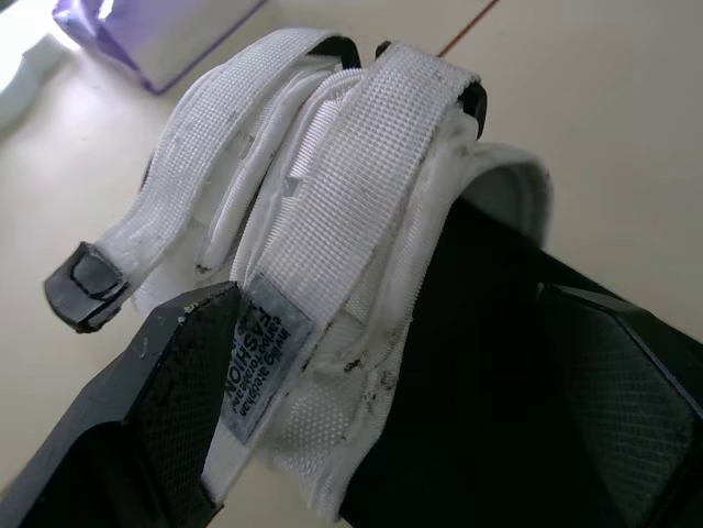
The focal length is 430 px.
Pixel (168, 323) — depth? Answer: 6.9cm
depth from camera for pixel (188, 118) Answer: 11.4cm
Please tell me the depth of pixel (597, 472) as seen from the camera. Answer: 7.8cm
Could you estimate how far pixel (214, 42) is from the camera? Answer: 25.6cm
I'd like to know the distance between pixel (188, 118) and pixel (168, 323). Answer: 6.7cm
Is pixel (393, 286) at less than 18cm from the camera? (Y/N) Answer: Y
